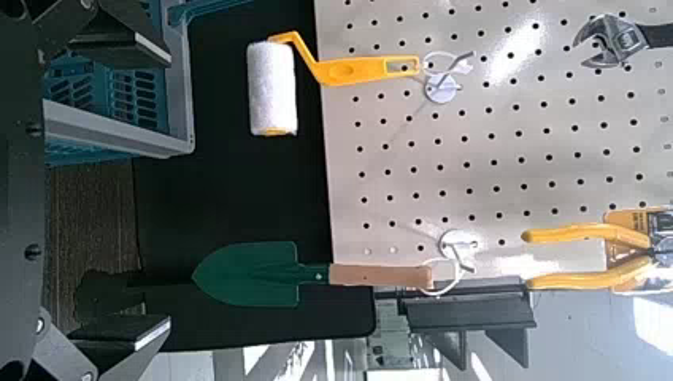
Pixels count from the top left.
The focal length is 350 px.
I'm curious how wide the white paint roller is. about 40 mm
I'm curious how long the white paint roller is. about 83 mm
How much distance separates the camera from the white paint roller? about 304 mm
